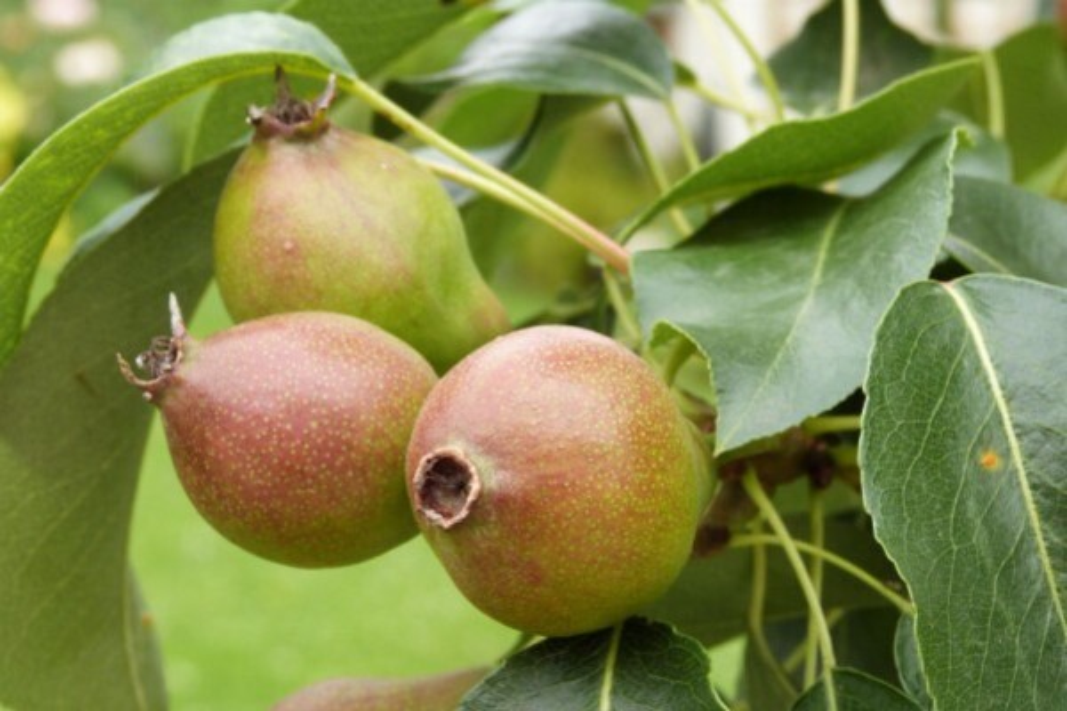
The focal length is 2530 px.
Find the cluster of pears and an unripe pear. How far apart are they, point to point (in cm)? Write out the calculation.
Cluster of pears: pixel (415, 397), depth ≈ 34.6 cm
Unripe pear: pixel (290, 431), depth ≈ 33.8 cm
Offset across the image ≈ 1.7 cm
Depth offset = 34.6 - 33.8 = 0.8 cm
Straight-line distance = sqrt(offset across the image^2 + depth offset^2) = sqrt(1.7^2 + 0.8^2) = 1.9 cm
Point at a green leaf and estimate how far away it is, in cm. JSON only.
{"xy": [818, 141], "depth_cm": 38.7}
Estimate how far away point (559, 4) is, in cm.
45.5
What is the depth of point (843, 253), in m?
0.377
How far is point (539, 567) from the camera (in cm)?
32.6
